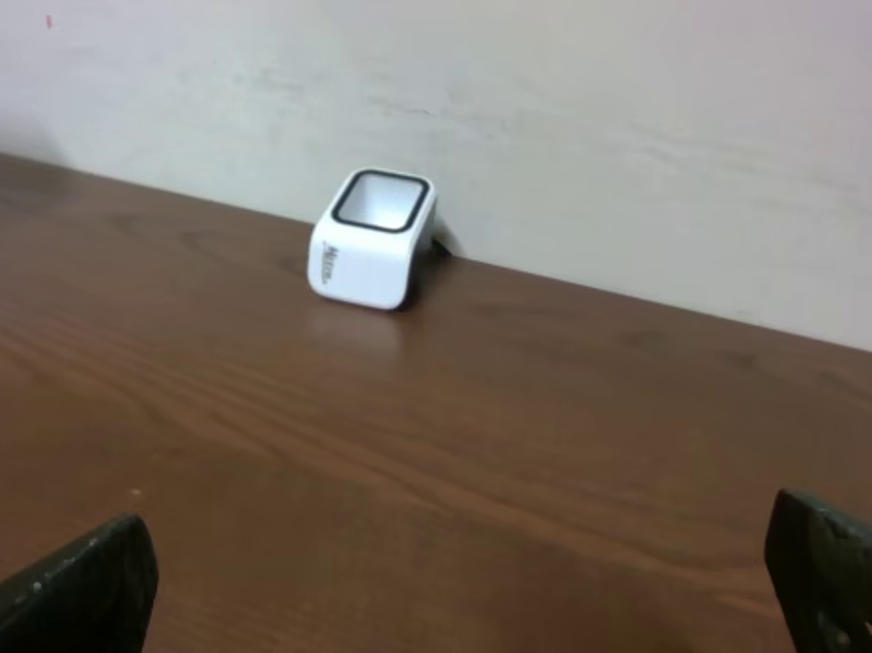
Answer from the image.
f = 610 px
How far is the boxy white scanner displaced sideways from the gripper fingers? Left: 6.4 cm.
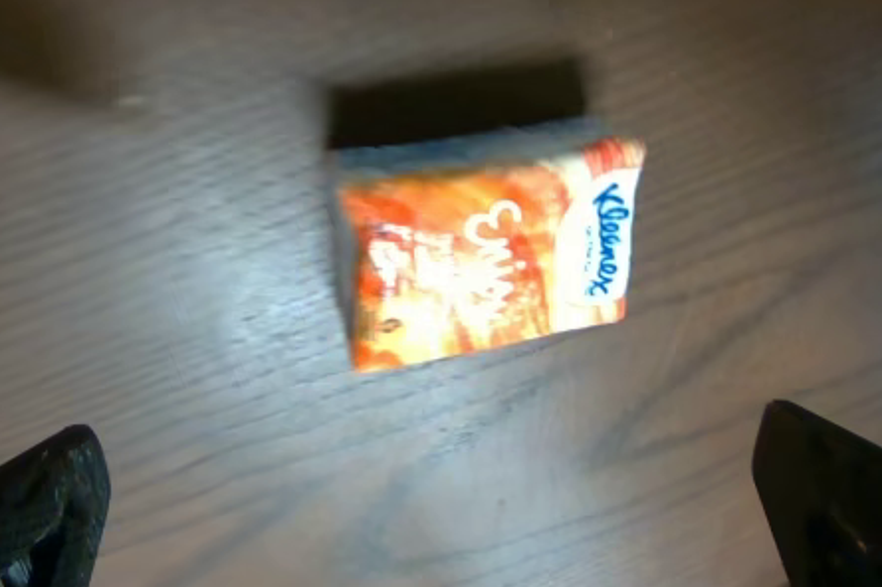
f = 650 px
How far is the orange box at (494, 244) displaced sideways from the gripper fingers? Right: 1.8 cm.
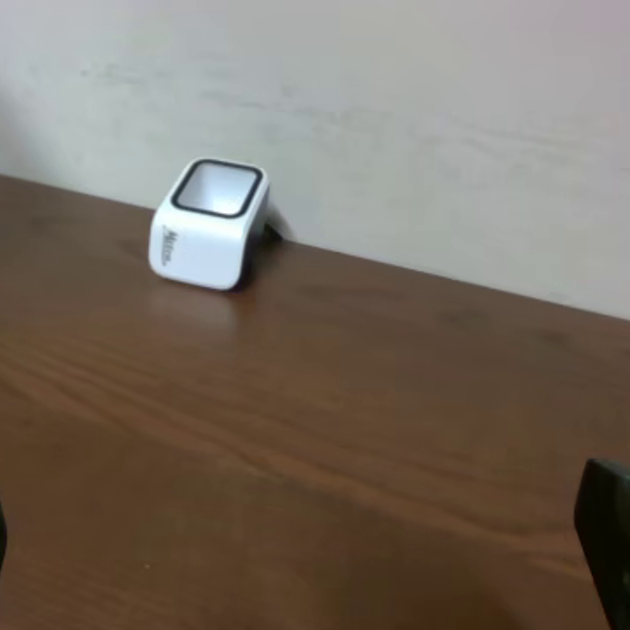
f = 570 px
How far is the boxy white scanner displaced sideways from the gripper fingers? Left: 6.4 cm.
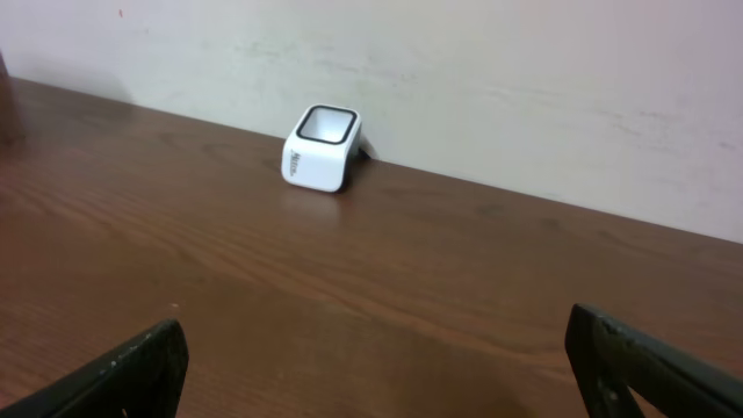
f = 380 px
How far is the boxy white scanner displaced sideways from the gripper fingers? Left: 6.4 cm.
